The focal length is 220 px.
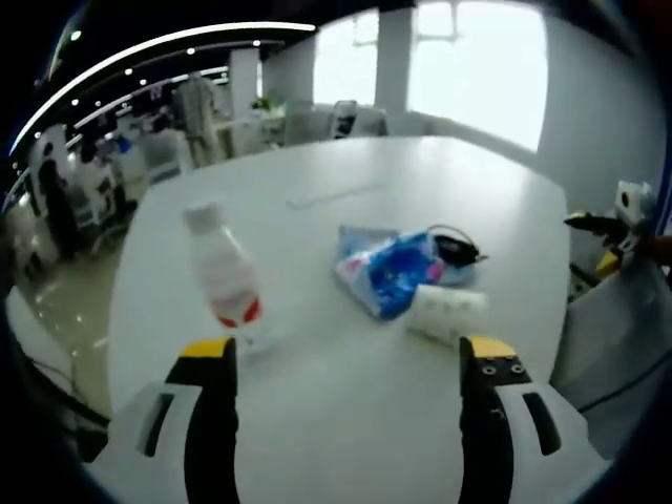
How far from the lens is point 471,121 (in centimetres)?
193.4

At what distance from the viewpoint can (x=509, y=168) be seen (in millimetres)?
715

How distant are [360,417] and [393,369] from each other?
0.063 m

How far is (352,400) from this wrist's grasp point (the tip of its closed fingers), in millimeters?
117

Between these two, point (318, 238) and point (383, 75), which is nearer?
point (318, 238)

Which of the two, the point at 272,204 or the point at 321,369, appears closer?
the point at 321,369

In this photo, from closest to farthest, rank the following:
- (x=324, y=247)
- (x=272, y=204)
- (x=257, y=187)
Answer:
(x=324, y=247) → (x=272, y=204) → (x=257, y=187)

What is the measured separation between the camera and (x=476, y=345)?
0.088 m

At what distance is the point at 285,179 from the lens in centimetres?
58.1

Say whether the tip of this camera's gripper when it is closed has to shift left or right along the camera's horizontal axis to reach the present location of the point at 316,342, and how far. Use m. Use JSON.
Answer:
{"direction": "left", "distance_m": 0.030}

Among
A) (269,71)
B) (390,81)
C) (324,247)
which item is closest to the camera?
(324,247)

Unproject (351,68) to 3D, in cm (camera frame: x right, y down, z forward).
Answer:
(10.0, -294.6, 282.1)

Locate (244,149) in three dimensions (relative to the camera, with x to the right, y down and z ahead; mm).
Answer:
(-1358, -1309, 2577)

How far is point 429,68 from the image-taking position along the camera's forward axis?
1928mm

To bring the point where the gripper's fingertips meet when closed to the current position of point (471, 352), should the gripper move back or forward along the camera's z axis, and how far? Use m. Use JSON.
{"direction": "back", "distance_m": 0.040}

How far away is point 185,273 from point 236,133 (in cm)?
283.2

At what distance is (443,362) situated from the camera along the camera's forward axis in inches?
8.08

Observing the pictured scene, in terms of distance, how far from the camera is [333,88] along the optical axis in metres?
3.336

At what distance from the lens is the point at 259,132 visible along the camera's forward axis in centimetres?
257.9

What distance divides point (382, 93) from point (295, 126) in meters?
1.867

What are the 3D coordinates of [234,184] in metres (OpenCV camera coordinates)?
(-0.327, -0.186, 0.586)

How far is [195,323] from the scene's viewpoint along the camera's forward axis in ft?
0.797

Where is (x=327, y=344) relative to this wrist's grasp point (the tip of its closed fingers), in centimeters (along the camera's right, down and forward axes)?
(-1.8, 5.9, 10.8)

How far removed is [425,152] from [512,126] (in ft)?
6.183

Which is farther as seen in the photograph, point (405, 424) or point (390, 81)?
point (390, 81)

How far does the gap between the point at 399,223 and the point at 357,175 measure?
0.775 feet

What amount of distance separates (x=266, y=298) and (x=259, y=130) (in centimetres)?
300.1
